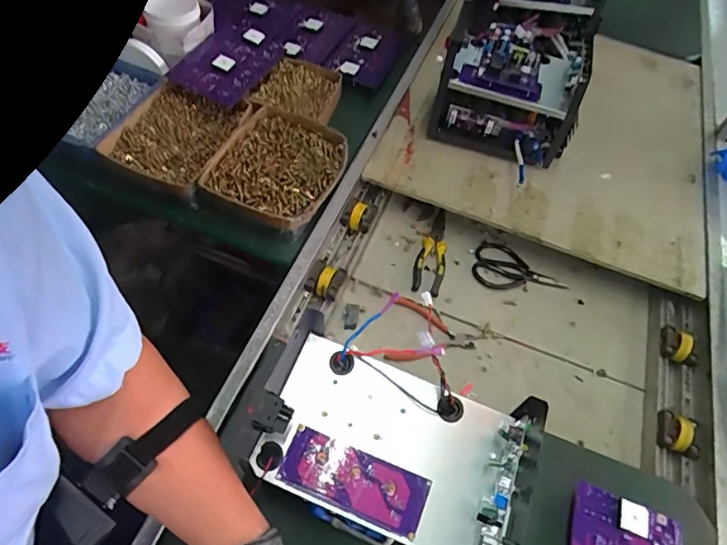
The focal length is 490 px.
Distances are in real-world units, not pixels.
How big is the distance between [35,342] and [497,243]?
29.38 inches

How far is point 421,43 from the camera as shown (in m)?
1.028

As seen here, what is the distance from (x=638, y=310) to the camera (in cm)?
82.7

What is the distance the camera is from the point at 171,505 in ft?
1.285

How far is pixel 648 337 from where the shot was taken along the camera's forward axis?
0.791 metres

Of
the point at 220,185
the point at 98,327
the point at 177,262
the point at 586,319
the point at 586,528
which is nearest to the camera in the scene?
the point at 98,327

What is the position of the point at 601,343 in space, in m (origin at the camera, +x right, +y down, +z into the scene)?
(0.386, 0.116, 0.799)

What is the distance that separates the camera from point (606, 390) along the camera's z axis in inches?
30.03

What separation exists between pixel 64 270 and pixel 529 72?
2.261 feet

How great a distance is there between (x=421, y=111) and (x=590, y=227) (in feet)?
1.181

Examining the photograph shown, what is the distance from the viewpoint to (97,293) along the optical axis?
13.86 inches

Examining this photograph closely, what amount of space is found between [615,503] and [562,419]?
0.176 m

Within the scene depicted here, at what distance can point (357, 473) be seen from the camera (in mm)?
460

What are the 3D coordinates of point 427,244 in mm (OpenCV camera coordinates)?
(111, -48, 854)

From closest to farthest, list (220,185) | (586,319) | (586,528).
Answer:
(586,528), (220,185), (586,319)

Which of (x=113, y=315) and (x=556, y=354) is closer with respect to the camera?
(x=113, y=315)

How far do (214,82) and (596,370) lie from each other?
0.767 metres

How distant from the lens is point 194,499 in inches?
15.40

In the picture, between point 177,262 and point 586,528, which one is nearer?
point 586,528

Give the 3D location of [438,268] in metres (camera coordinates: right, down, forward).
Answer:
(0.126, -0.006, 0.825)

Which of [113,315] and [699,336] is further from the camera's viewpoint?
[699,336]

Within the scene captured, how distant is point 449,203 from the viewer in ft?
2.694

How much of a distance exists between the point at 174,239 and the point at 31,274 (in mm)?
1201
